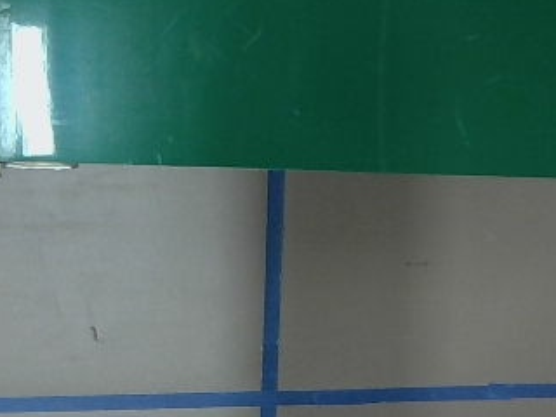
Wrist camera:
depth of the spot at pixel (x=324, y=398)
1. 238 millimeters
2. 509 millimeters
2. 509 millimeters
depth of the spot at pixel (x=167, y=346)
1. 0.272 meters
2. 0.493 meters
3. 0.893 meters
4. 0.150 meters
2. 0.493 meters
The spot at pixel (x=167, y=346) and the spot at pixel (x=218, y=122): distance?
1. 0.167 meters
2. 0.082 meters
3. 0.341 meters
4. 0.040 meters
1. 0.167 meters
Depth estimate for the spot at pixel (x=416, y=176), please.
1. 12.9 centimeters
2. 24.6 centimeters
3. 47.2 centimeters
3. 47.2 centimeters
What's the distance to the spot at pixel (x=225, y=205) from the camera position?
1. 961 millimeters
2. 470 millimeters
2. 470 millimeters
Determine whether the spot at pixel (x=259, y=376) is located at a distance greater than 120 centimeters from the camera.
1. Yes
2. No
2. No
